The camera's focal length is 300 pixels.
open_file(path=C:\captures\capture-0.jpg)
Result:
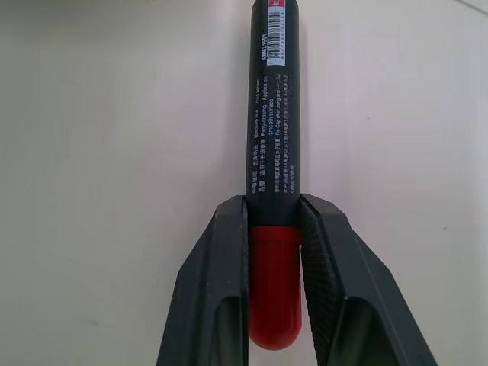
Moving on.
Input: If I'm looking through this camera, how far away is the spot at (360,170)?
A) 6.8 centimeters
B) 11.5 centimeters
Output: B) 11.5 centimeters
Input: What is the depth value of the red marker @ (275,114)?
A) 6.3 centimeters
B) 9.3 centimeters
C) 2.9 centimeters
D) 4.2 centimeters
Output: B) 9.3 centimeters
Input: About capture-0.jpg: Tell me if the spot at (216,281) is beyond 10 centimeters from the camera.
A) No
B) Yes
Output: A) No
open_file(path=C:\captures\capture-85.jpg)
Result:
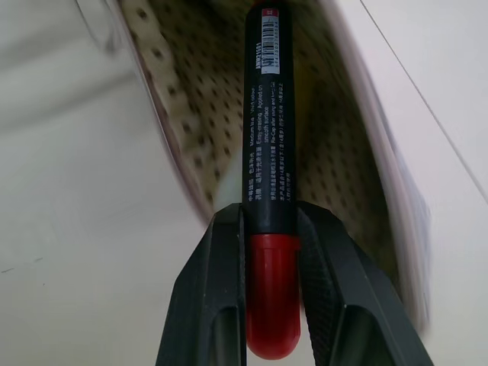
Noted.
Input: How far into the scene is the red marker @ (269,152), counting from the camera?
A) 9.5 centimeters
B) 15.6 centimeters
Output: A) 9.5 centimeters
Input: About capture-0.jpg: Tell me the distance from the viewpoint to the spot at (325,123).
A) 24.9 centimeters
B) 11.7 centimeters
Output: B) 11.7 centimeters
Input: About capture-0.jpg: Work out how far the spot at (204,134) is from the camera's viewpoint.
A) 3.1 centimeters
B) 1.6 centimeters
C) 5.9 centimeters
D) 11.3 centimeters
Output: D) 11.3 centimeters
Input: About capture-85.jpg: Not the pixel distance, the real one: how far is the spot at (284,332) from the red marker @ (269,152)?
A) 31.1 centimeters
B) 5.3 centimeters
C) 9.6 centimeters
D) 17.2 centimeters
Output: B) 5.3 centimeters
